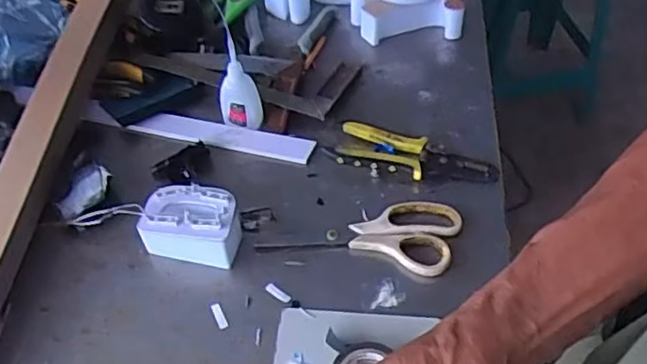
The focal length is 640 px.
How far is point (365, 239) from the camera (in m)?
0.591
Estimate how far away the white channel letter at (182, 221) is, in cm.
58.2
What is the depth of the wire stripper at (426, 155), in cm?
64.9
